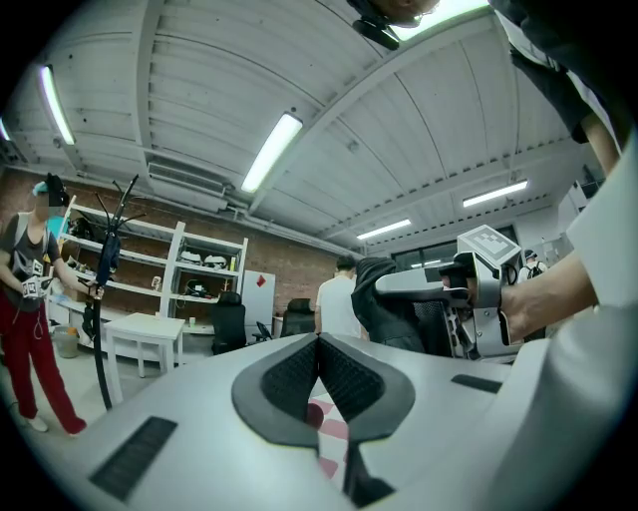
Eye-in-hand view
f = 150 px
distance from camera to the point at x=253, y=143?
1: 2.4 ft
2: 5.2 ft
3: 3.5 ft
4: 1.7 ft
2
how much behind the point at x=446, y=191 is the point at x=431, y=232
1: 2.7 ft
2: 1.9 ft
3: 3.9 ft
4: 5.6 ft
4
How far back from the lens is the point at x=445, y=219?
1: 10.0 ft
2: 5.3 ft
1
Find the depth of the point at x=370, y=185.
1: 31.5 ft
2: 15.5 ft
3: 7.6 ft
3
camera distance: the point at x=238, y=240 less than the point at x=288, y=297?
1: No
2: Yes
2
